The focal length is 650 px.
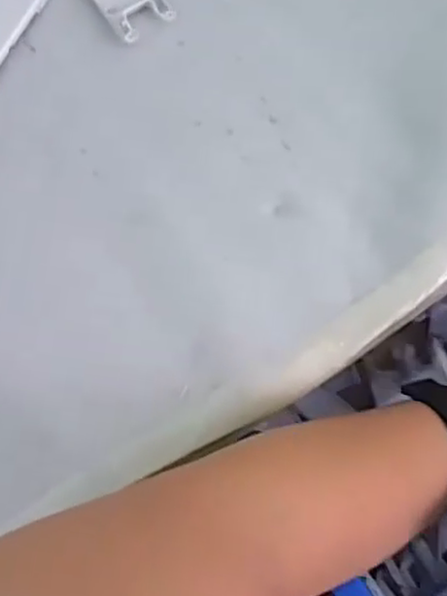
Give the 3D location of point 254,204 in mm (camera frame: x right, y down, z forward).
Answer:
(18, -57, 396)

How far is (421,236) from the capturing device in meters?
0.39

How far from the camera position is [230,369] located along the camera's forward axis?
1.232 ft

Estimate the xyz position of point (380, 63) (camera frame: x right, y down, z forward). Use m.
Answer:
(0.097, -0.147, 0.405)

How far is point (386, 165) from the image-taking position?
1.307 ft

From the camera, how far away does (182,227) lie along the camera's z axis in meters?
0.39

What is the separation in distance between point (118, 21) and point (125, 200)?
0.12 meters

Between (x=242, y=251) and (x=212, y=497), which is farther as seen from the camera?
(x=242, y=251)

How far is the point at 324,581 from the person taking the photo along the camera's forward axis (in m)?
0.34

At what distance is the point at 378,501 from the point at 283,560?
0.07 metres

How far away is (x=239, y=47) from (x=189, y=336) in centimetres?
18.9

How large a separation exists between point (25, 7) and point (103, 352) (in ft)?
0.78

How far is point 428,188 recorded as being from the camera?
1.288 ft

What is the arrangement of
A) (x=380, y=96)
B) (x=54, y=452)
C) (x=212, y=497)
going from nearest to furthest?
(x=212, y=497)
(x=54, y=452)
(x=380, y=96)

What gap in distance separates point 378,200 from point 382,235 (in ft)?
0.07

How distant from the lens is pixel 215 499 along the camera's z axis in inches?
11.63

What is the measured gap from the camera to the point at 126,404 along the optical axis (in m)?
0.37

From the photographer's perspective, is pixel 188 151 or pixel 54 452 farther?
pixel 188 151

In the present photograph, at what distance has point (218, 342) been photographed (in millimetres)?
379

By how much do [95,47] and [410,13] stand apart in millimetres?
203

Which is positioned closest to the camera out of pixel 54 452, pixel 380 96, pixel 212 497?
pixel 212 497

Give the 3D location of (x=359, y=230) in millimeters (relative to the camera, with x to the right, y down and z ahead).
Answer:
(78, -41, 391)

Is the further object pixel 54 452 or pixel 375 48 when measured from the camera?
pixel 375 48
